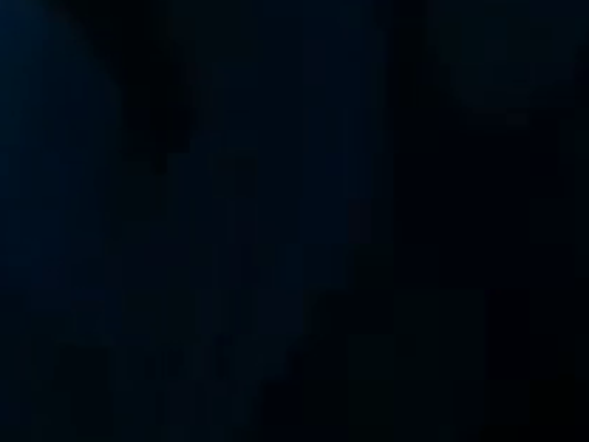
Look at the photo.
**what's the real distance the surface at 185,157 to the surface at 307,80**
Between the surface at 185,157 and the surface at 307,80, the distance is 1.7 cm.

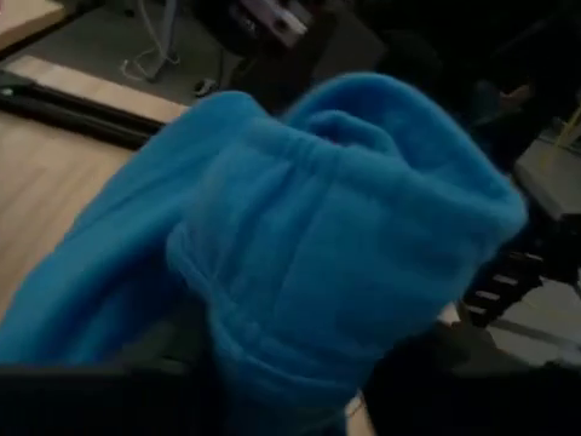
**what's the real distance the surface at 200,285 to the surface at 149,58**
Between the surface at 200,285 and the surface at 149,58, the distance is 326.7 cm.

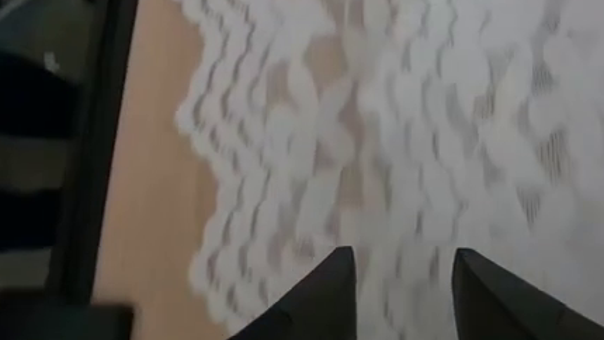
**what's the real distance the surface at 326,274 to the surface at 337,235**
Between the surface at 326,274 and the surface at 337,235, the distance is 5.2 cm.

